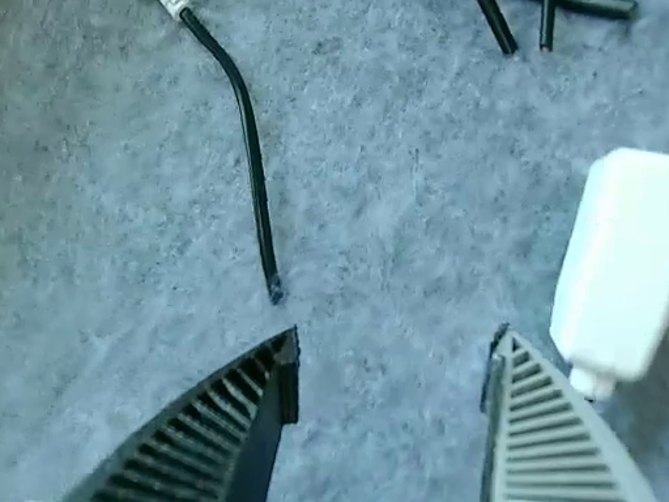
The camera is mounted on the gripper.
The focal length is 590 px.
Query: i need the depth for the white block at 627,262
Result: Its depth is about 0.13 m.
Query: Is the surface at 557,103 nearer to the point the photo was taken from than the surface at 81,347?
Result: Yes.
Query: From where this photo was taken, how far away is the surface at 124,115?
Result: That's 0.23 m.
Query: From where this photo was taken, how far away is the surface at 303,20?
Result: 0.20 m.
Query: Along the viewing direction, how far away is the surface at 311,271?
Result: 0.19 m, roughly.
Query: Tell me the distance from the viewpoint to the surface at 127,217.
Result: I'd say 0.23 m.
